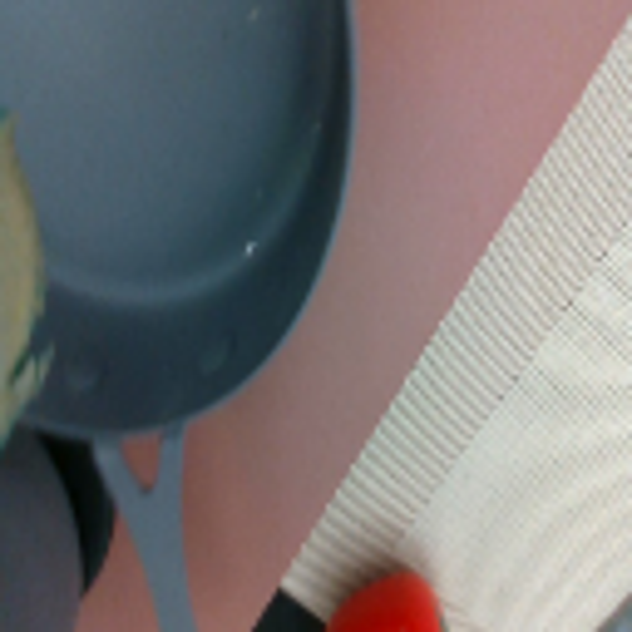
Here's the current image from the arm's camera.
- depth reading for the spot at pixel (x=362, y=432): 0.237 meters
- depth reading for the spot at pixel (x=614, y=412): 0.258 meters
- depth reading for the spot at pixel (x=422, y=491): 0.256 meters
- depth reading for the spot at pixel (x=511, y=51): 0.200 meters
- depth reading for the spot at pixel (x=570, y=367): 0.248 meters
